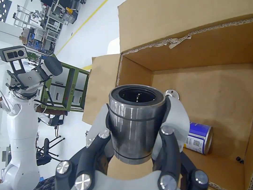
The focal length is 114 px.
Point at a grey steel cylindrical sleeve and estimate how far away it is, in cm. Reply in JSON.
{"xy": [135, 124], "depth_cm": 9.0}
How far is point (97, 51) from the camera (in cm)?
222.1
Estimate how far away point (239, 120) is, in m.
0.23
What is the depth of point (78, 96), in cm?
197.7
